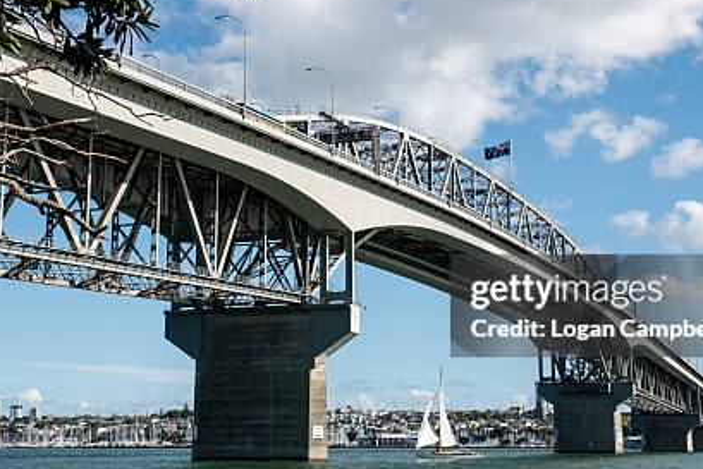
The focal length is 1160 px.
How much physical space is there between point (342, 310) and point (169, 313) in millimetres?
11374

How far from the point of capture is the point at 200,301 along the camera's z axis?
223ft

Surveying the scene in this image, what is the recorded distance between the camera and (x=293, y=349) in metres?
69.5

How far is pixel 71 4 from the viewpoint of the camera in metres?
12.1

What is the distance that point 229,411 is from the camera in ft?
230

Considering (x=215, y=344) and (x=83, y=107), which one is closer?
(x=83, y=107)

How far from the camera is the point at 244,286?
214ft

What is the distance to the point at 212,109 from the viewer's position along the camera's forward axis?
5539 cm

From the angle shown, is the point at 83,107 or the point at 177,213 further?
the point at 177,213

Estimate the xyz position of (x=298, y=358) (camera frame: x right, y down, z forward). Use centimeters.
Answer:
(-315, 731, 6923)

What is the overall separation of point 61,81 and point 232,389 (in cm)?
2890

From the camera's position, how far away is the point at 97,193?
189 ft

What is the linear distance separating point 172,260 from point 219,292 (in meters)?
6.75

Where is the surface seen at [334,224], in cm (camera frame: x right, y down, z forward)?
(-103, -62, 7004)

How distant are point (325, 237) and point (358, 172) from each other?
461 centimetres

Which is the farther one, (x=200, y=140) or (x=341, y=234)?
(x=341, y=234)

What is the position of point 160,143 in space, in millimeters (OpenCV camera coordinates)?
(-8892, -4246, 54188)

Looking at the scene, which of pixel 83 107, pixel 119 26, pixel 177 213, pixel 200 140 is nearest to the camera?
pixel 119 26

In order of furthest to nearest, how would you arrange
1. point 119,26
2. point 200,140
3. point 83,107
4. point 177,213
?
point 177,213 > point 200,140 > point 83,107 > point 119,26

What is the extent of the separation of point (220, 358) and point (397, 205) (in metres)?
15.7

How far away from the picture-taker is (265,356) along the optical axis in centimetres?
6993

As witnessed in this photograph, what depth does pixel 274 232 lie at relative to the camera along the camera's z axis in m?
72.9

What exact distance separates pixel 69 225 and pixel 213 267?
1943cm
